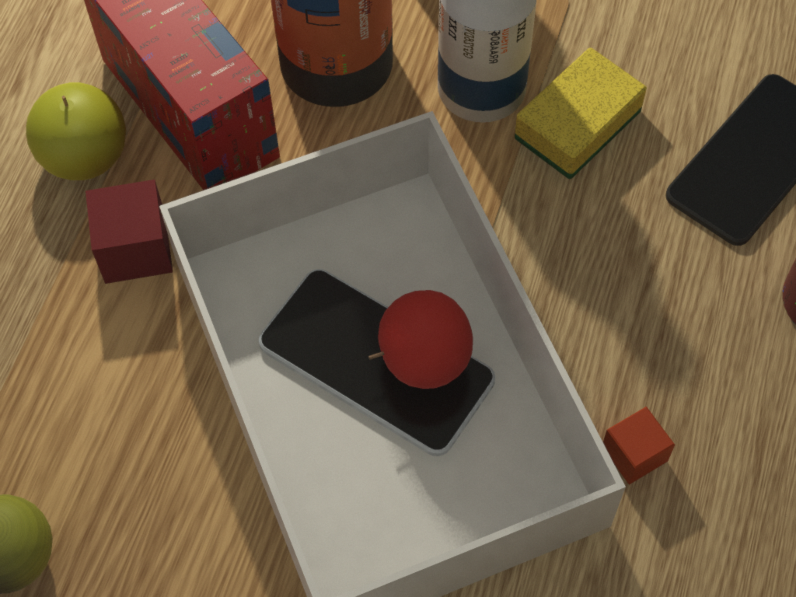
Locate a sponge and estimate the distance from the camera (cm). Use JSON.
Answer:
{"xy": [580, 113], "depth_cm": 105.4}

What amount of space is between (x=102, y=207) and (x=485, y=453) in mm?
315

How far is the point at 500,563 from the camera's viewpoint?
0.911 meters

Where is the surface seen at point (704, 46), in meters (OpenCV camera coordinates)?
(0.239, -0.197, 1.122)

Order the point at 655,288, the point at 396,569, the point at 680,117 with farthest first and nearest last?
the point at 680,117
the point at 655,288
the point at 396,569

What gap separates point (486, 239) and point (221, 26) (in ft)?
0.791

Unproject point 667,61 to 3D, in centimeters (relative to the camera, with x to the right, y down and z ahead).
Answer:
(20.9, -18.3, 111.5)

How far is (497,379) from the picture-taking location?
3.237 ft

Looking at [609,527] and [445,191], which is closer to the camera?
[609,527]

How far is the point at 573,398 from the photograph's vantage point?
0.901m

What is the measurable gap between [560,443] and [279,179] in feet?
0.863

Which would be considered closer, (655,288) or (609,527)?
(609,527)

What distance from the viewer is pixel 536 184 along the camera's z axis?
106.4cm

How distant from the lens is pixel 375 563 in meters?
0.927

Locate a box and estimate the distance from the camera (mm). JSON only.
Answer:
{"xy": [190, 84], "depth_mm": 987}

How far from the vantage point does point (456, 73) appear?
1046mm

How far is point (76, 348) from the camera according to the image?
3.295ft

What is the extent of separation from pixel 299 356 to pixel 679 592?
296mm

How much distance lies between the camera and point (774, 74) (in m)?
1.100
